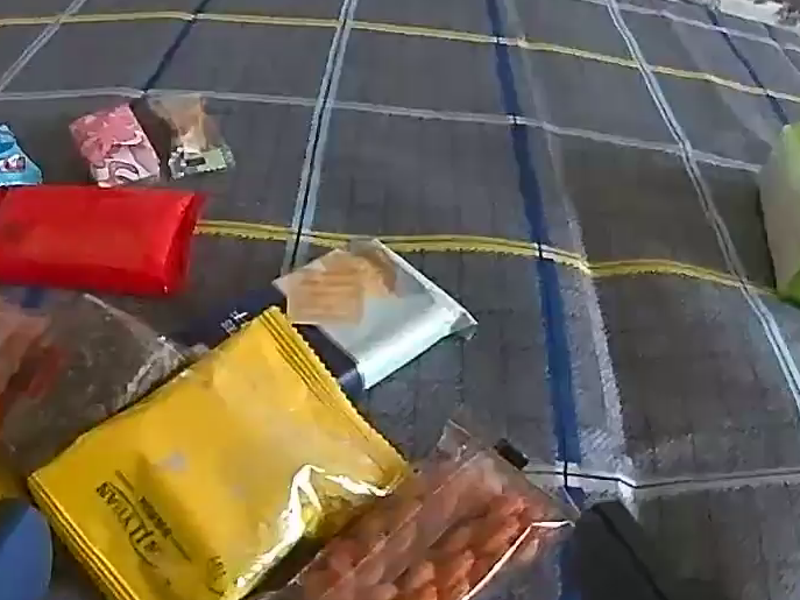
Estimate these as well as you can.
| range to the yellow packet near [246, 456] (inches) | 7.9 |
| object width the yellow packet near [246, 456] (inches) | 2.3 |
